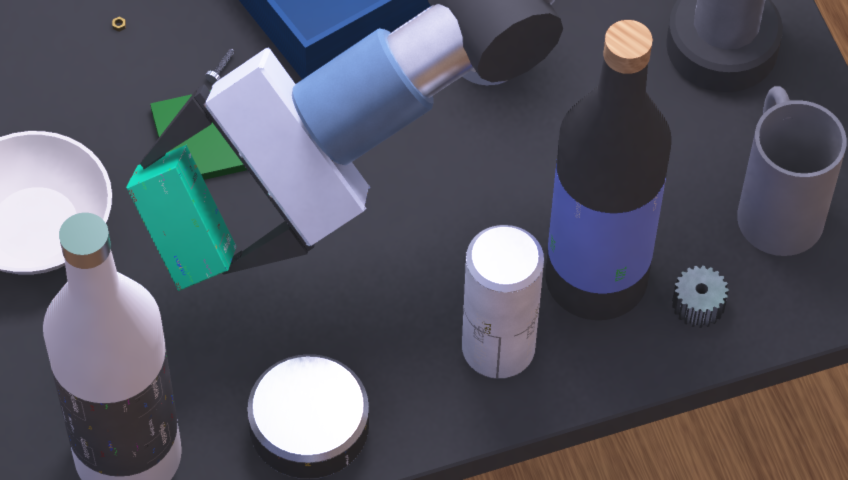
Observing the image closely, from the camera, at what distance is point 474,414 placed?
1.833m

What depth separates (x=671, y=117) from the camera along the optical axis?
6.446 feet

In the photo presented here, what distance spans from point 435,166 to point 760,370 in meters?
0.291

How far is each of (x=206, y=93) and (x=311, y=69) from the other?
0.716 ft

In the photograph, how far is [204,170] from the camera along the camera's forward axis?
1925mm

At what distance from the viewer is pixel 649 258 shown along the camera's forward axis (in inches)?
72.27

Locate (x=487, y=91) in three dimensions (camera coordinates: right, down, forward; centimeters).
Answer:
(4.9, -11.4, 197.5)

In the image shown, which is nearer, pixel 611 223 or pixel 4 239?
pixel 611 223

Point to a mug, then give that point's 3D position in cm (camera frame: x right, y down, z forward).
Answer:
(783,196), at (25.7, -3.1, 183.4)

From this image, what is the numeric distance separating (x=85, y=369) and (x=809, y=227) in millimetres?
560

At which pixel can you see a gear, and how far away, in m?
(700, 296), 1.857 m

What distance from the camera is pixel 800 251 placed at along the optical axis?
74.88 inches

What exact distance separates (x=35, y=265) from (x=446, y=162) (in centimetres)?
31.7

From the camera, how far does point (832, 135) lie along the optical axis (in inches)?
72.71

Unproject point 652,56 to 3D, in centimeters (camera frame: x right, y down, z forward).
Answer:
(17.8, -14.3, 199.4)

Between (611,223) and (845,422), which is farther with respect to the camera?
(845,422)

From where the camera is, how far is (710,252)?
6.246 feet

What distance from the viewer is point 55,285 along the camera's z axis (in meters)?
1.884

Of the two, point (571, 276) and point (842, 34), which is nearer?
point (571, 276)
